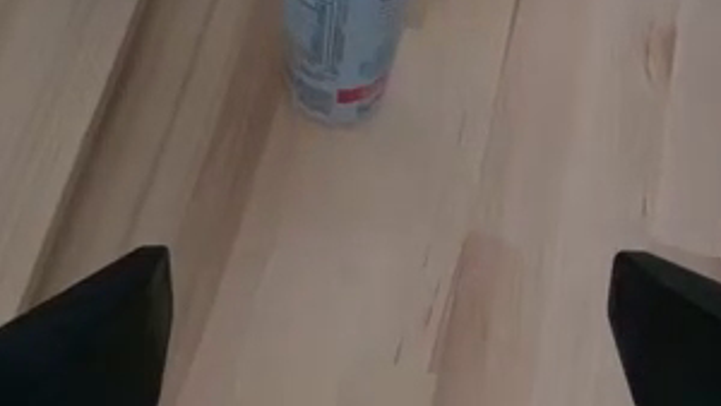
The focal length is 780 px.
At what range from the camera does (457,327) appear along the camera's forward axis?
1.260 feet

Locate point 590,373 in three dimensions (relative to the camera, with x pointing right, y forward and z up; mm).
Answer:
(111, 384, -82)

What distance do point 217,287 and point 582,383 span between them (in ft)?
0.598

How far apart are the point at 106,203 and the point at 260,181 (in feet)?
0.254

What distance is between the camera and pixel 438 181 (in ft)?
1.323

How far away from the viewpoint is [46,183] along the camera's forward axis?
1.121 feet

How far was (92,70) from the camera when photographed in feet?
1.171

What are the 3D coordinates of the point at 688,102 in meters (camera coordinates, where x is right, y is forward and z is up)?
(0.179, 0.427, 0.056)

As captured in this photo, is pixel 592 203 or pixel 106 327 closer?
pixel 106 327

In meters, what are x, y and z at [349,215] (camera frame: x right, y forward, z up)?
(-0.006, 0.395, -0.006)

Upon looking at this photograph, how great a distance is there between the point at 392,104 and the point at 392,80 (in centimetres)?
1.4

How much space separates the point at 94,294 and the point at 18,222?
279mm

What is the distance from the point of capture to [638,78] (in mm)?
428

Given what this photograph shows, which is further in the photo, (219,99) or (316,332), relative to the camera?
(219,99)

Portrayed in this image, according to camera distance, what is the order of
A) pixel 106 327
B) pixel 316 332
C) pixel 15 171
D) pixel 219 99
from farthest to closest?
pixel 219 99
pixel 316 332
pixel 15 171
pixel 106 327

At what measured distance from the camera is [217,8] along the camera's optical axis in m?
0.420

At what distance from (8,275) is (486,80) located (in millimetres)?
256

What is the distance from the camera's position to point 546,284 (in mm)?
394

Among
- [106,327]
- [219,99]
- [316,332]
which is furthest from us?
[219,99]

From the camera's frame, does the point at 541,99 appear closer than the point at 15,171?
No

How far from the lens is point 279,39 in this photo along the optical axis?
1.369 ft

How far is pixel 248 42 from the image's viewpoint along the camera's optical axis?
415mm

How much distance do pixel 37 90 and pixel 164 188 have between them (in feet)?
0.254
